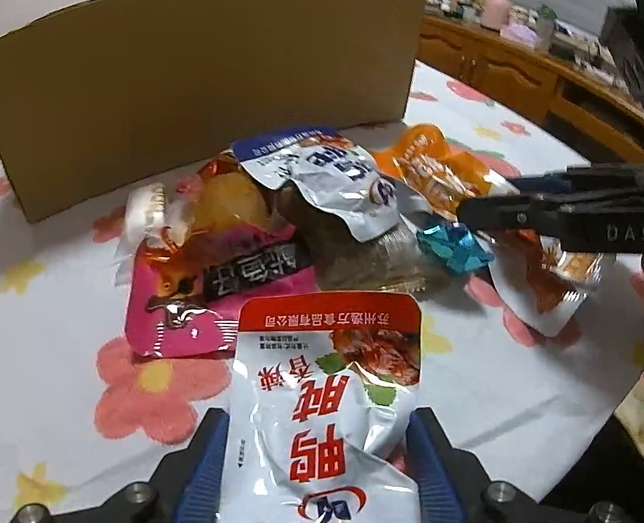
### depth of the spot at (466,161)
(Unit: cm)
22.5 centimeters.

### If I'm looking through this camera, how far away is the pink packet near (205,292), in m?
0.154 meters.

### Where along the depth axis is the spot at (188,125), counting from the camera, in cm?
22.4 centimeters.

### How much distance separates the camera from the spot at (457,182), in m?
0.218 meters.

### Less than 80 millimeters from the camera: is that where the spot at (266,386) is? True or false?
False.

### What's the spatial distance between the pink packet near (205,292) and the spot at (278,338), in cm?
4.5 centimeters.

